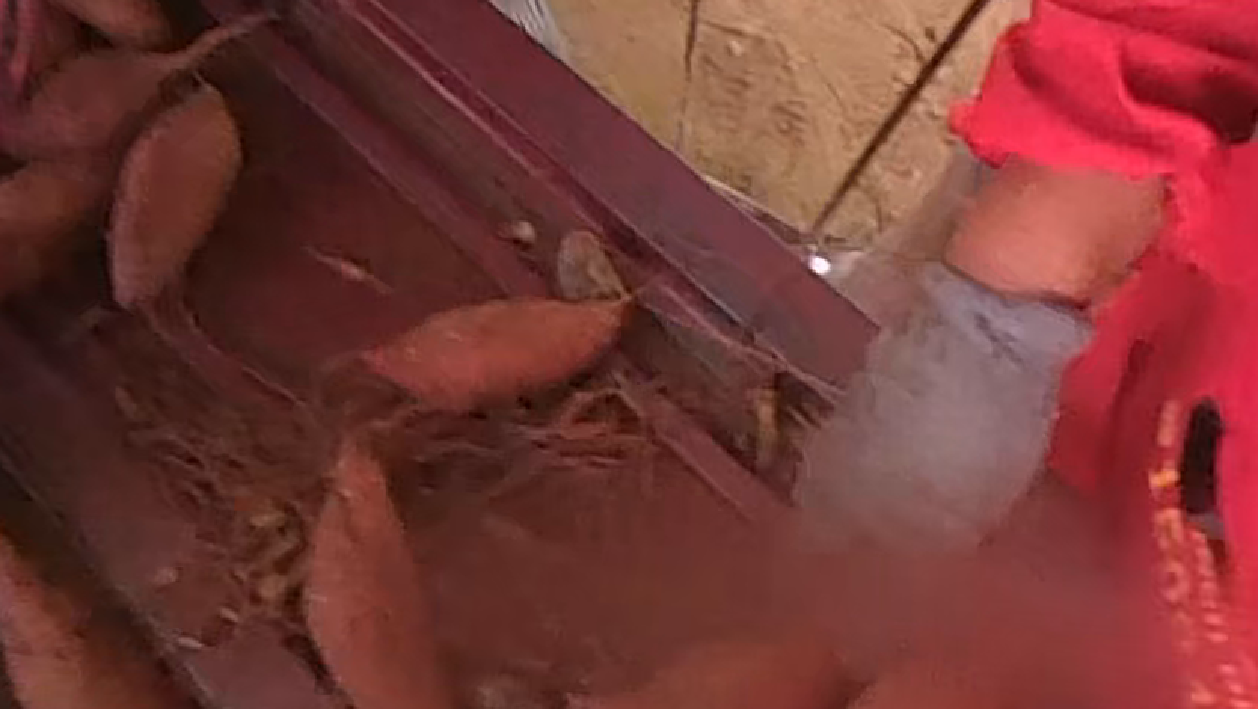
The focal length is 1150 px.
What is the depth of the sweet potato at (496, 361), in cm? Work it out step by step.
Edges: (370, 368), (633, 301)
Real size ≈ 13.4 cm
Size in the image = √((633 − 370)² + (368 − 301)²) = 271 px
Distance = focal length × real size / size in the image = 1150 × 13.4 / 271 = 56.9 cm
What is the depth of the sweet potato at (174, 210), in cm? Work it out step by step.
Edges: (220, 93), (112, 295)
Real size ≈ 12.1 cm
Size in the image = √((220 − 112)² + (295 − 93)²) = 229 px
Distance = focal length × real size / size in the image = 1150 × 12.1 / 229 = 60.8 cm
